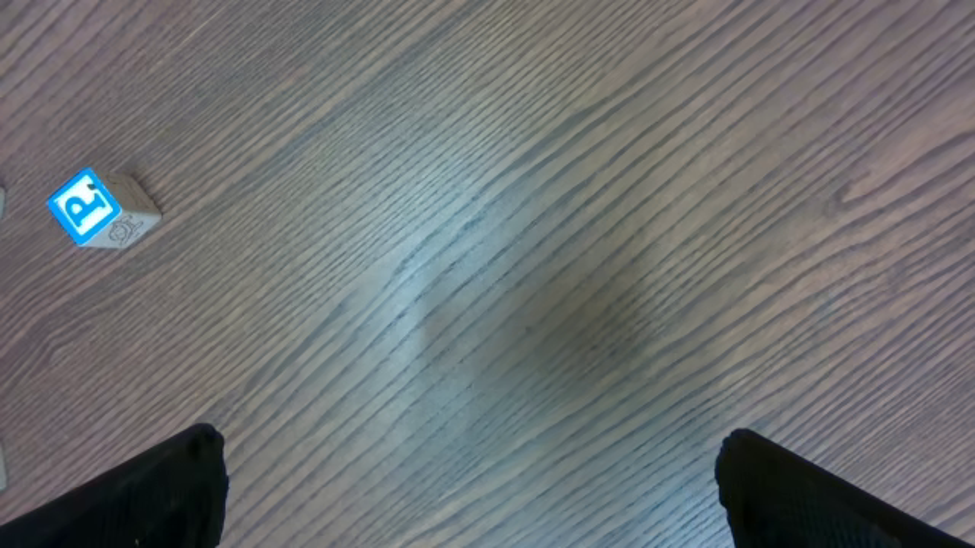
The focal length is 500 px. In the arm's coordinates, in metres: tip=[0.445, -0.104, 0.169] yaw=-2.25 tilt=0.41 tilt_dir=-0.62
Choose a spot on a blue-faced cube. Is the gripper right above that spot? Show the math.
Blue-faced cube: at (102, 207)
Spot straight below the gripper: (493, 330)
Gap right in the picture ~ -0.199 m
Gap up in the picture ~ 0.063 m
Picture right, in the arm's axes = (cos(yaw), sin(yaw)) = (cos(-2.25), sin(-2.25)) = (-0.628, -0.778)
Picture up, in the arm's axes = (-sin(yaw), cos(yaw)) = (0.778, -0.628)
Move = gap right * picture right + gap up * picture up = -0.199 * (-0.628, -0.778) + 0.063 * (0.778, -0.628) = (0.174, 0.115) m
Target = tip + move = (0.445, -0.104) + (0.174, 0.115) = (0.619, 0.011) m
Distance to move = sqrt(0.174**2 + 0.115**2) = 0.209 m
Lined up (within 0.02 m)? 0.209 >= 0.02, so no
